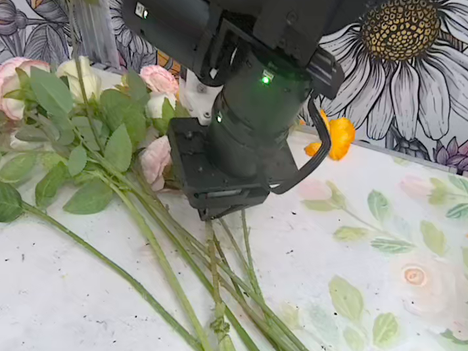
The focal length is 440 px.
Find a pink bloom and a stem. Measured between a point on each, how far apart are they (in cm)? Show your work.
Pink bloom: pixel (154, 159), depth ≈ 50.3 cm
Stem: pixel (39, 213), depth ≈ 46.7 cm
Gap across the image ≈ 12.4 cm
Depth gap = 50.3 - 46.7 = 3.6 cm
Straight-line distance = sqrt(gap across the image^2 + depth gap^2) = sqrt(12.4^2 + 3.6^2) = 12.9 cm
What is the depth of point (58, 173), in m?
0.48
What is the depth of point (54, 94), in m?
0.47
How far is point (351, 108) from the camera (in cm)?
68.1
